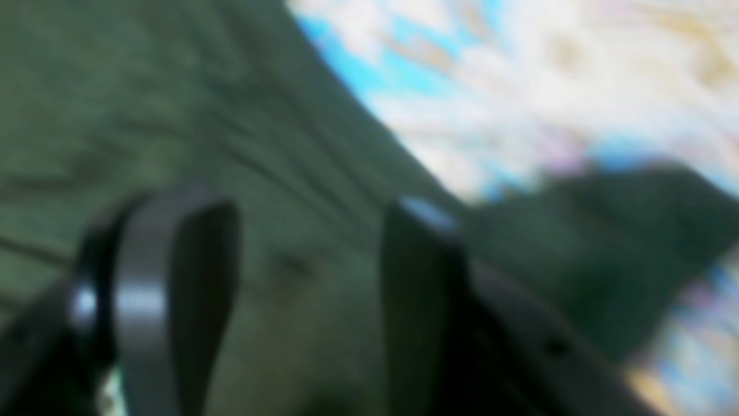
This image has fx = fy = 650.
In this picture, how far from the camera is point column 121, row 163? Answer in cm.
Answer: I'd say 22.1 cm.
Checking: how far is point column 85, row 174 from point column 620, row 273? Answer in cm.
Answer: It comes to 17.6 cm.
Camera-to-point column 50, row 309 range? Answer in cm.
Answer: That's 8.4 cm.
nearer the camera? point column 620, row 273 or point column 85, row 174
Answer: The closer one is point column 620, row 273.
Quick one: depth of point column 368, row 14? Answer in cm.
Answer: Depth: 19.2 cm.
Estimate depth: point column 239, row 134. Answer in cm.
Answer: The camera is 20.8 cm from point column 239, row 134.
